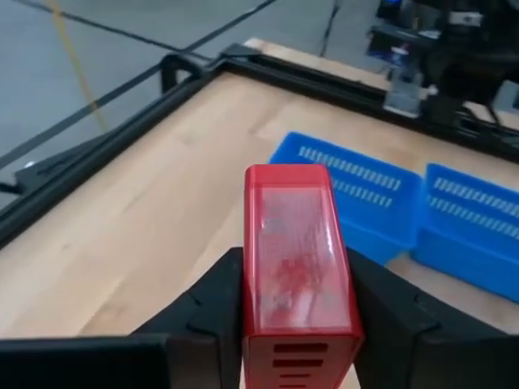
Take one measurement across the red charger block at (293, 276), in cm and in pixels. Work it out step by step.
Real span ≈ 2.6 cm
Opposite edges: (244, 276), (350, 276)
Span in pixels = 350 - 244 = 106 px
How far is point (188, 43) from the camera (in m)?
2.765
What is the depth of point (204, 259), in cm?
32.9
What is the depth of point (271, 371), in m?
0.088
